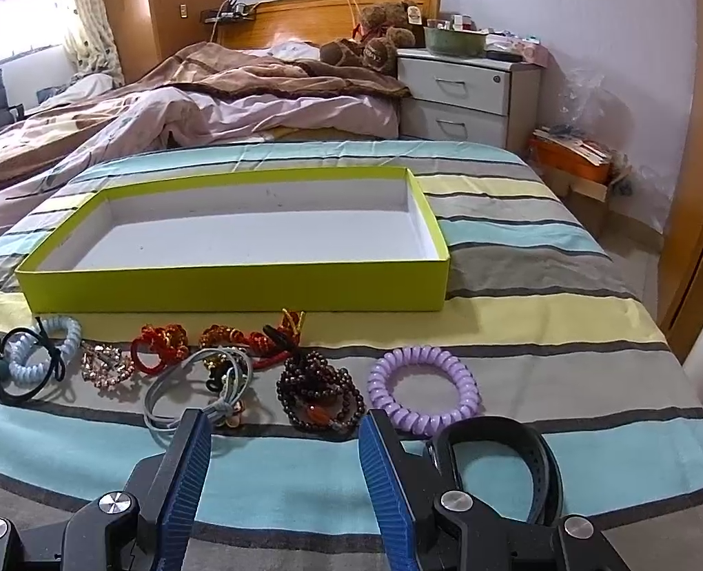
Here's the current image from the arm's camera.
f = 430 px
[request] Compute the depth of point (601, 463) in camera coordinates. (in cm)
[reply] Maybe 15.7 cm.
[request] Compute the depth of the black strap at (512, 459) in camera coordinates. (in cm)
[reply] Maybe 16.2 cm.
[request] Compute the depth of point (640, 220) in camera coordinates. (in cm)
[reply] Maybe 138.8 cm.
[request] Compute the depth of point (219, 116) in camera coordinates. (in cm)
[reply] Maybe 99.6 cm.
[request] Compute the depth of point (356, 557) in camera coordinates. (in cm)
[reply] Maybe 12.7 cm.
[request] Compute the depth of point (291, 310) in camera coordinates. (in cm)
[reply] Maybe 24.0 cm.
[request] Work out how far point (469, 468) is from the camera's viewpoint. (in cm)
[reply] Point (469, 468) sits about 15.9 cm away.
